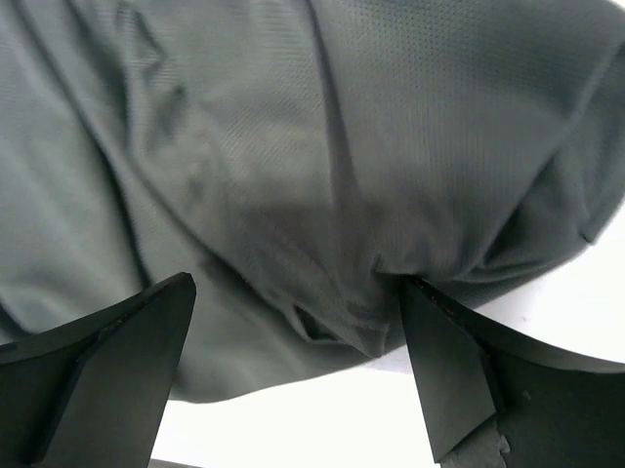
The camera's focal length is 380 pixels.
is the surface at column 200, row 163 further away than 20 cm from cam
No
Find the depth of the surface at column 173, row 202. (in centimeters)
About 14 cm
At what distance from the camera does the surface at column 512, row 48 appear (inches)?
About 4 in
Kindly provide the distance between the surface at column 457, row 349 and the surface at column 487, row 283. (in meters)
About 0.06 m
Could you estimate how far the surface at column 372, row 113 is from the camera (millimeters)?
About 113 mm
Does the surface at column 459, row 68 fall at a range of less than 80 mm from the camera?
No
